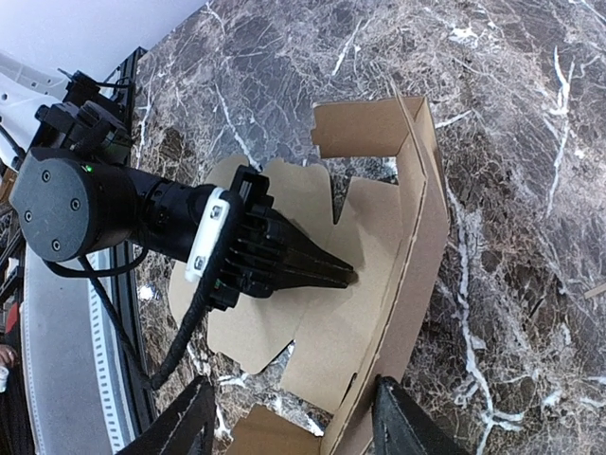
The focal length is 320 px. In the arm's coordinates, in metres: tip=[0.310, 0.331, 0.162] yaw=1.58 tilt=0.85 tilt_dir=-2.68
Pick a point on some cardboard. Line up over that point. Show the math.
Cardboard: at (356, 332)
Where the gripper would land: (387, 350)
Offset right in the image ≈ -0.023 m
Offset up in the image ≈ 0.015 m
Image right, in the arm's axes = (cos(yaw), sin(yaw)) = (cos(1.58), sin(1.58)) = (-0.009, 1.000)
Image up, in the arm's axes = (-sin(yaw), cos(yaw)) = (-1.000, -0.009)
Move = offset right * image right + offset up * image up = -0.023 * (-0.009, 1.000) + 0.015 * (-1.000, -0.009) = (-0.015, -0.023) m
Target = tip + move = (0.310, 0.331) + (-0.015, -0.023) = (0.295, 0.308) m
Distance to move = sqrt((-0.015)^2 + (-0.023)^2) = 0.027 m
Already lined up (within 0.02 m)? 0.027 >= 0.02, so no
